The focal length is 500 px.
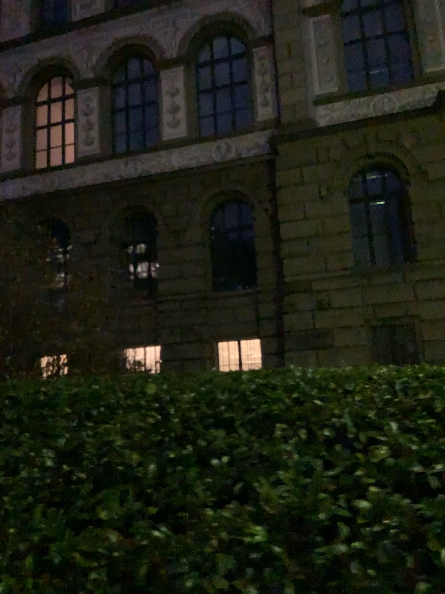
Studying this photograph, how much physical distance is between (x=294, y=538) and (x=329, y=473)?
23cm

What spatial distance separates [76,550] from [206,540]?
14.8 inches

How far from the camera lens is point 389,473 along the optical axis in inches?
57.9

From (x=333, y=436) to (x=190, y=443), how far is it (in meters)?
0.51

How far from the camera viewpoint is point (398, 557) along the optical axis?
1.22 metres

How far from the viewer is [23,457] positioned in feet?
5.98

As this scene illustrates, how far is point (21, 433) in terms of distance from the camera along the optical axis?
6.56 feet

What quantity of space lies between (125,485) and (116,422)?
0.31 meters

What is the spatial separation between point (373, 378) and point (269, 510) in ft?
3.07

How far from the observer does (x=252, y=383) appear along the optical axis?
89.4 inches

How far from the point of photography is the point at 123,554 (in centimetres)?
138

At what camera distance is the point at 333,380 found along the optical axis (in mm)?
2148

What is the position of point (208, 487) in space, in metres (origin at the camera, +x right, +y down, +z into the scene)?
(-0.04, 0.61, 1.56)

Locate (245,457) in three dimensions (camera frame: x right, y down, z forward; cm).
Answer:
(8, 56, 167)

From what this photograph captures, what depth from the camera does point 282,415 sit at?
1.90 meters

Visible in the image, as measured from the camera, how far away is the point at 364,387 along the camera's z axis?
6.62 feet

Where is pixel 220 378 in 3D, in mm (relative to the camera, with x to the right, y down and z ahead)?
(-7, 429, 2438)
